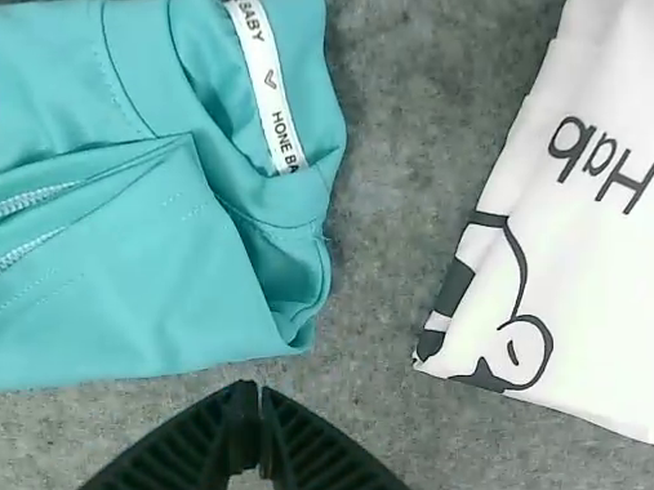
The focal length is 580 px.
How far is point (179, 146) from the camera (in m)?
0.184
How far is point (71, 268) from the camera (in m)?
0.198
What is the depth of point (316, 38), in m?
0.178
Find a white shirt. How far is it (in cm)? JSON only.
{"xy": [569, 253], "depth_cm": 20.2}
